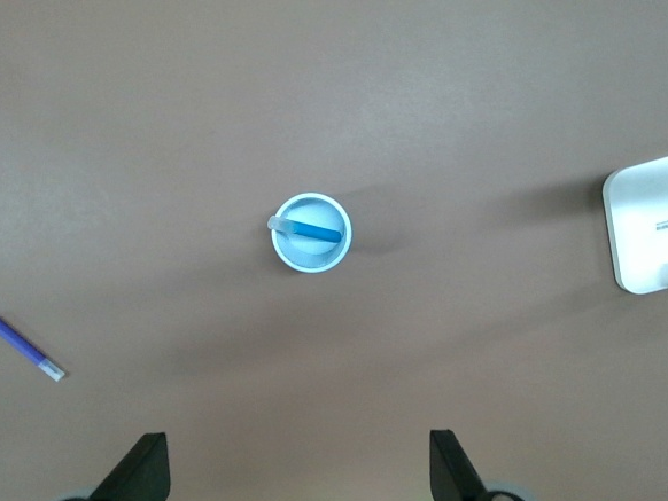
Tell me the along-axis distance from the gripper's tips to the light blue cup @ (309, 255). Measure in inches.
=> 16.8 in
With a tolerance of 0.9 in, is the gripper pointed at the light blue cup @ (309, 255)? (yes/no)
=> no
